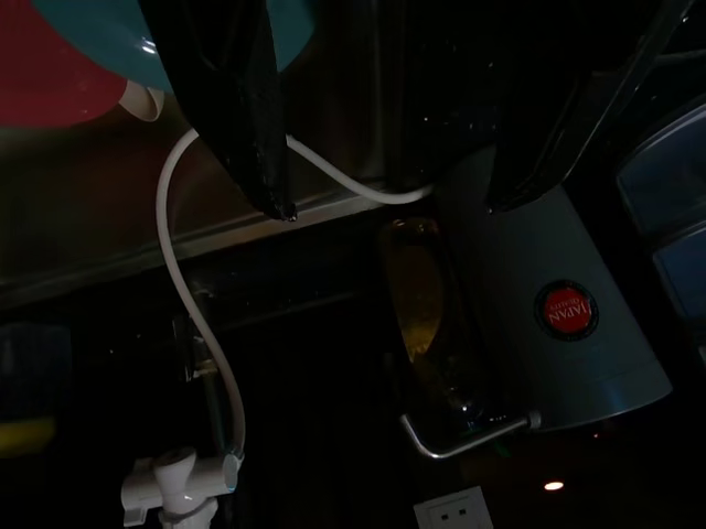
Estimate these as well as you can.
Camera distance of the spot at (402, 82), in cm? 29.5cm
How far away from the viewer does the spot at (585, 282) sit, in cm? 34.4cm
Assess if the spot at (438, 459) is at a larger distance from the camera than the spot at (664, 257). Yes or no? no
Let me know whether the spot at (642, 222) is farther from the camera than 20cm. Yes or no? yes
